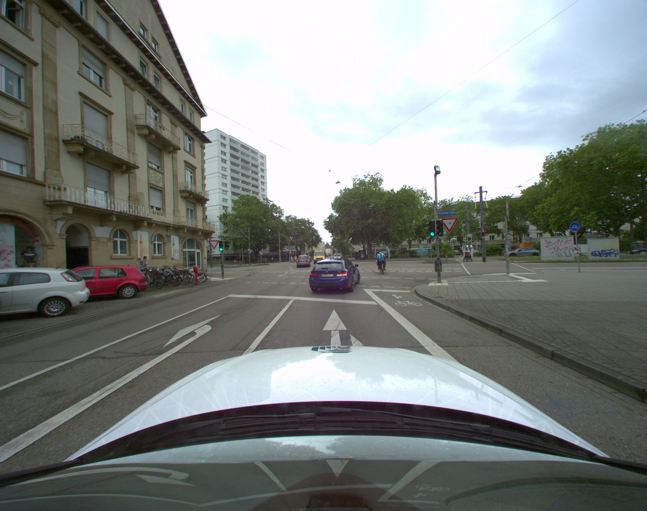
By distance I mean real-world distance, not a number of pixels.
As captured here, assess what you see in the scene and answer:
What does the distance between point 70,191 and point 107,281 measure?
6944mm

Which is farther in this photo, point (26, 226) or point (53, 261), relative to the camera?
point (53, 261)

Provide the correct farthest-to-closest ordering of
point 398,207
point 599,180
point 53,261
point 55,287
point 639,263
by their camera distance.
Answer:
point 398,207
point 599,180
point 639,263
point 53,261
point 55,287

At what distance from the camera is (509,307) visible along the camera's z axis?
5931 millimetres

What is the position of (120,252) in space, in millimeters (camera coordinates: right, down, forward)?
(-14700, -103, 17172)

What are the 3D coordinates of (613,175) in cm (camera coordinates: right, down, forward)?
(4285, -1171, 3633)

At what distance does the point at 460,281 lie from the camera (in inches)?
489

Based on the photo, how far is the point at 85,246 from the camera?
1468 cm

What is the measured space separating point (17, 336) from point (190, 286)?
8824mm

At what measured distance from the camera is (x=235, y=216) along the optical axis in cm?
7611

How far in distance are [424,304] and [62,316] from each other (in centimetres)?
1120

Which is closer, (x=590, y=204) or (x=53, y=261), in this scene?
(x=53, y=261)

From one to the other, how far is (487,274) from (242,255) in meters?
72.3

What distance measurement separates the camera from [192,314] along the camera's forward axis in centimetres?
711

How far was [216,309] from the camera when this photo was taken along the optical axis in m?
7.73

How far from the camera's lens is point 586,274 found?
1237 cm

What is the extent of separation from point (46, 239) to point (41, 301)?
26.2ft

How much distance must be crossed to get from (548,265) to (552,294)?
628 inches

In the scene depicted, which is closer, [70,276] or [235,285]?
[70,276]

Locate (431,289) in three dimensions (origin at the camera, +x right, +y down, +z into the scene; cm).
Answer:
(404, 137, 943)

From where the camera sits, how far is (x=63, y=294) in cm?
757

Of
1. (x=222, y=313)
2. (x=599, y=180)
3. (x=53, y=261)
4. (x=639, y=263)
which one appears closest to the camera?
(x=222, y=313)

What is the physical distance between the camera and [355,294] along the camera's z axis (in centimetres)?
969
